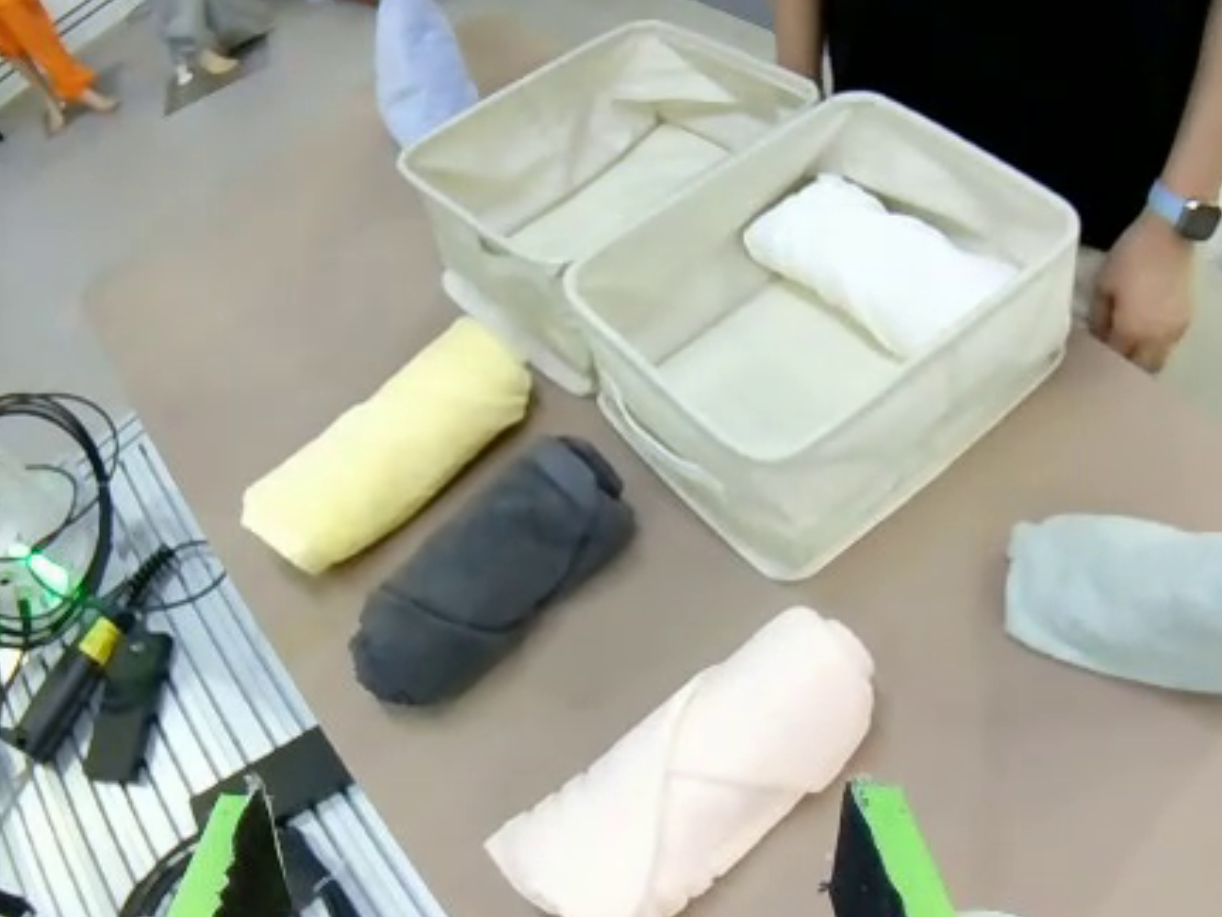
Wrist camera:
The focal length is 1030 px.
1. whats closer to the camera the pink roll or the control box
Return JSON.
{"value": "pink roll"}
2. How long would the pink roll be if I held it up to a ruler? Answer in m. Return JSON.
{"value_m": 0.220}
